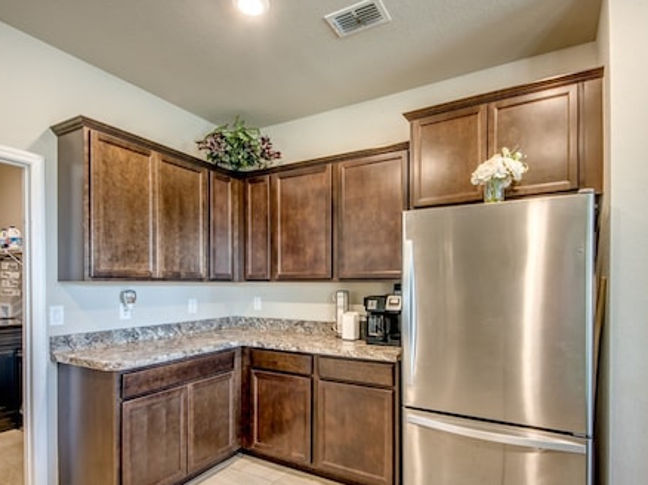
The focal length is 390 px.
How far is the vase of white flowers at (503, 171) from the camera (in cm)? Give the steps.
Edge pixels: (473, 185), (521, 151)
Physical size ≈ 30.1 cm
Apparent size = √((521 − 473)² + (185 − 151)²) = 59 px
Depth = focal length × physical size ÷ apparent size = 390 × 30.1 ÷ 59 = 199.0 cm
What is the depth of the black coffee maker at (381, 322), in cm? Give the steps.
Edge pixels: (381, 295), (381, 344)
Physical size ≈ 34.2 cm
Apparent size = 344 − 295 = 49 px
Depth = focal length × physical size ÷ apparent size = 390 × 34.2 ÷ 49 = 272.2 cm
